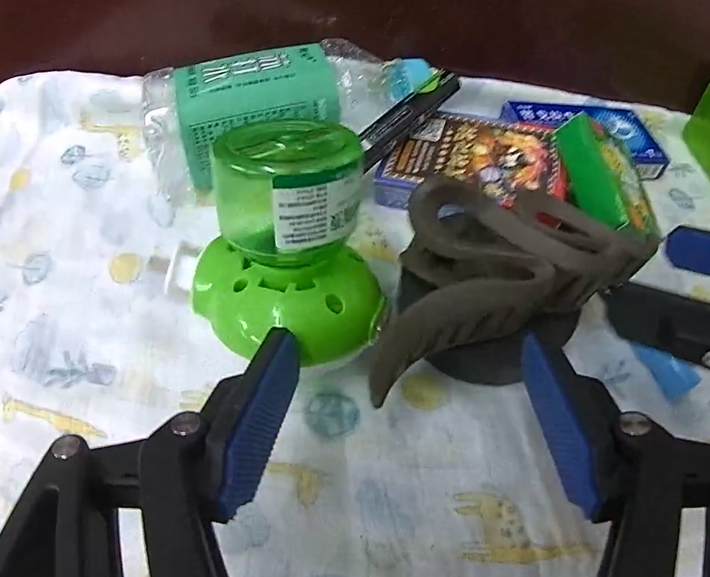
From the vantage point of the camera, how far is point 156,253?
0.185 metres

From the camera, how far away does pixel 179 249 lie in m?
0.187

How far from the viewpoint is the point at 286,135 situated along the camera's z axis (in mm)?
115

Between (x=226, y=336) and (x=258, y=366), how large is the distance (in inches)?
1.38

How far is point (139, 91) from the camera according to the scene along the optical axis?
0.705ft

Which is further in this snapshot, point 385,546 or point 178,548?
point 385,546

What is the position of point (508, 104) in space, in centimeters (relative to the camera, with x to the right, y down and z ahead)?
(8.9, -10.8, 23.3)

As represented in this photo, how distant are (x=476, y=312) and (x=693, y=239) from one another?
98mm

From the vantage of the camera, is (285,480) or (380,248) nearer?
(285,480)

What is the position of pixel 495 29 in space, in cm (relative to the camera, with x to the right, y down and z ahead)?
(7.8, -14.7, 21.2)

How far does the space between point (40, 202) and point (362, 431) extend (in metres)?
0.206

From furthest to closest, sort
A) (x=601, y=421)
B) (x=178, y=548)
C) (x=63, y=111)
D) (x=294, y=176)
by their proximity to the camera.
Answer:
(x=63, y=111)
(x=294, y=176)
(x=601, y=421)
(x=178, y=548)

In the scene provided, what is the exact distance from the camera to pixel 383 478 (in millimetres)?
137

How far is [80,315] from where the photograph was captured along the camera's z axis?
0.165 meters

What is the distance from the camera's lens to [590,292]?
0.128 meters

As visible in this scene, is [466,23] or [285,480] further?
[466,23]

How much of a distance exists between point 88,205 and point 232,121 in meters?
0.096

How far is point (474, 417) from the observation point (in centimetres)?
15.0

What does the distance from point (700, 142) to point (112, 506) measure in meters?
0.379

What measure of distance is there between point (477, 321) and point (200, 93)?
145mm

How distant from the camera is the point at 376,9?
204 millimetres

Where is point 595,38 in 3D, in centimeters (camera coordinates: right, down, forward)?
(14.6, -15.2, 21.2)

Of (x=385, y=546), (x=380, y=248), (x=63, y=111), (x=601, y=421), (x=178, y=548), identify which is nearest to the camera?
(x=178, y=548)
